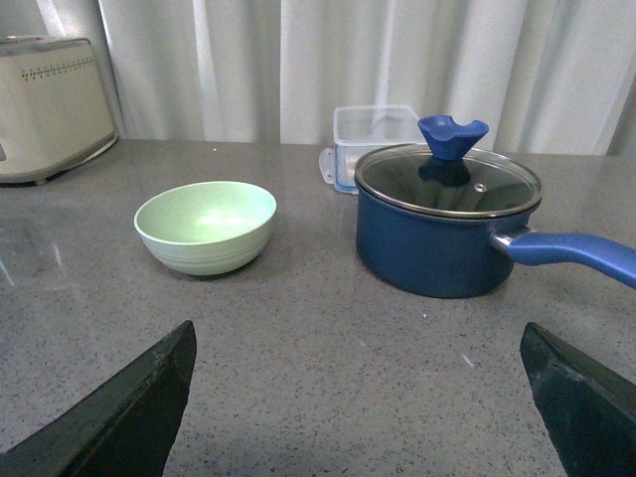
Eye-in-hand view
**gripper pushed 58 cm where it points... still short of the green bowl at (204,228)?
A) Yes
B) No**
B

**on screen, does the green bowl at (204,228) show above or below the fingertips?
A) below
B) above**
B

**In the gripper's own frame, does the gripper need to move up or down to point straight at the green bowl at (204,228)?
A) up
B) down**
B

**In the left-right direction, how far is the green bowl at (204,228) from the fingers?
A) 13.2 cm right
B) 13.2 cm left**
B

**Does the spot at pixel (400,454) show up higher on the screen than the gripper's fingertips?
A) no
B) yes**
A

